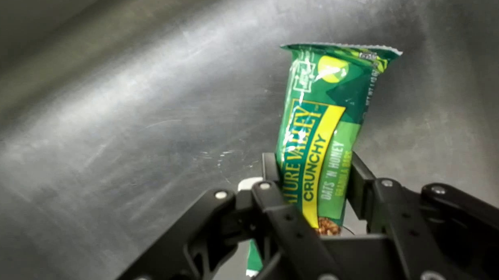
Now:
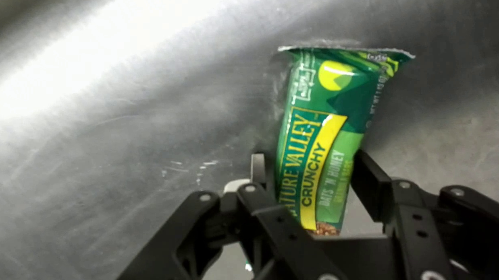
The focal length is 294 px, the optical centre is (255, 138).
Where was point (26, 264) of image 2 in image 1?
[91, 230]
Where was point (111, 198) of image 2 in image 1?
[156, 179]
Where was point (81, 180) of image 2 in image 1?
[135, 166]
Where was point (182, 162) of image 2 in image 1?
[208, 152]
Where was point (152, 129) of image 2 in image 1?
[187, 129]
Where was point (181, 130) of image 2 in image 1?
[207, 129]
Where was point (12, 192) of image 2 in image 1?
[84, 176]
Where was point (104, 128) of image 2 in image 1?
[153, 129]
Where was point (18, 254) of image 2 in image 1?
[85, 223]
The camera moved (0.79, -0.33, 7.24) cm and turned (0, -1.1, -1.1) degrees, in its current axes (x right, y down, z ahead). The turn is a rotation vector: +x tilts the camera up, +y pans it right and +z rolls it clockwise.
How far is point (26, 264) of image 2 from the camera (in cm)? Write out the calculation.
Same point in image 1: (91, 230)
Lens distortion: small
With the camera's turn undone = (91, 230) rotated by (0, 1.1, 1.1) degrees = (97, 226)
Shift in x = 97 − 26 = 71 px
Pixels from centre = 97 − 255 = -158 px
Depth = (focal length × move right − pixels from centre × move ahead) ÷ shift = (294 × 0.79 − (-158) × 7.24) ÷ 71 = (232.26 − (-1143.92)) ÷ 71 = 1376.18 ÷ 71 = 19.4 cm
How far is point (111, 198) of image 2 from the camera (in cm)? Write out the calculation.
Same point in image 1: (156, 179)
Lens distortion: small
With the camera's turn undone = (156, 179) rotated by (0, 1.1, 1.1) degrees = (161, 177)
Shift in x = 161 − 111 = 50 px
Pixels from centre = 161 − 255 = -94 px
Depth = (focal length × move right − pixels from centre × move ahead) ÷ shift = (294 × 0.79 − (-94) × 7.24) ÷ 50 = (232.26 − (-680.56)) ÷ 50 = 912.82 ÷ 50 = 18.3 cm
